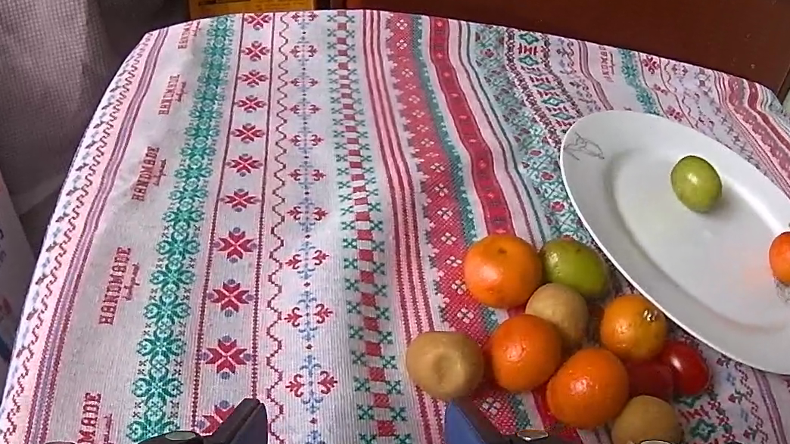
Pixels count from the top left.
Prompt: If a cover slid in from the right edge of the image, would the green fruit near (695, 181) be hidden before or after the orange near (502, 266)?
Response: Before

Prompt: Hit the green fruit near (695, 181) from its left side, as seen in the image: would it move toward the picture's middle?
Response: No

